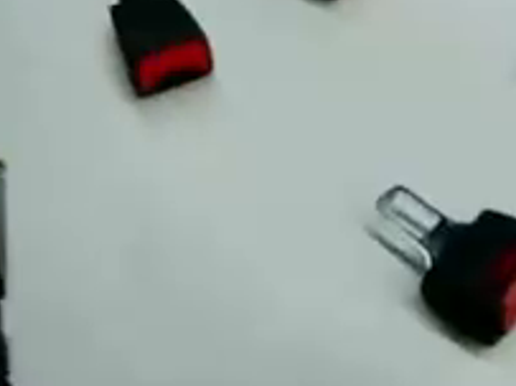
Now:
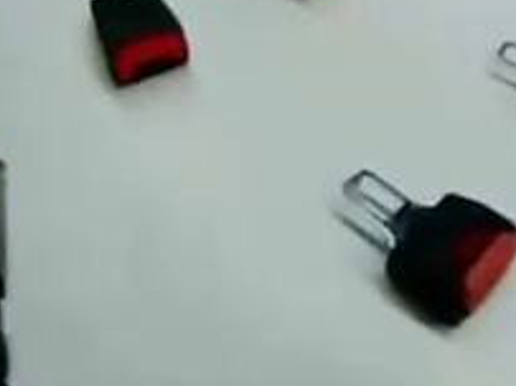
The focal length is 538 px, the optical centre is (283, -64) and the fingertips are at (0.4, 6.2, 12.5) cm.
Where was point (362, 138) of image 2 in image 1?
[391, 147]
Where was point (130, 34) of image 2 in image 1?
[152, 43]
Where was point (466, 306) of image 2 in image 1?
[504, 325]
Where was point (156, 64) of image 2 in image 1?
[179, 74]
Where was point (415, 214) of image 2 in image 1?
[452, 231]
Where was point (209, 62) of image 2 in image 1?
[233, 71]
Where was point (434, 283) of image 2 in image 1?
[469, 302]
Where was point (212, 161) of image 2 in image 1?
[237, 174]
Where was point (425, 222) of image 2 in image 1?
[462, 239]
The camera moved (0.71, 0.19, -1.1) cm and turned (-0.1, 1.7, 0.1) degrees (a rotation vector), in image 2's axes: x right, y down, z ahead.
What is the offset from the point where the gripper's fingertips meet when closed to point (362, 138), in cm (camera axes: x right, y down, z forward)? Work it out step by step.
Same point in image 1: (391, 147)
Lens distortion: too large to triangulate
Depth by eye ≈ 27.5 cm
Right of the camera ≈ 4.3 cm
Down from the camera ≈ 11.0 cm
Offset = (right, down, depth) − fingertips = (4.3, 11.0, 27.5) − (0.4, 6.2, 12.5) = (3.9, 4.8, 15.0) cm
Between the fingers? no
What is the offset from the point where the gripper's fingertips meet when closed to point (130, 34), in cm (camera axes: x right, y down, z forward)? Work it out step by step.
Same point in image 1: (152, 43)
Lens distortion: small
Without the rotation = (152, 43) rotated by (0.1, -1.7, -0.1) degrees = (135, 43)
Shift in y = 43 − 34 = 9 px, too small to triangulate
Depth by eye ≈ 30.5 cm
Right of the camera ≈ -9.0 cm
Down from the camera ≈ 5.8 cm
Offset = (right, down, depth) − fingertips = (-9.0, 5.8, 30.5) − (0.4, 6.2, 12.5) = (-9.4, -0.4, 18.0) cm
Between the fingers? no
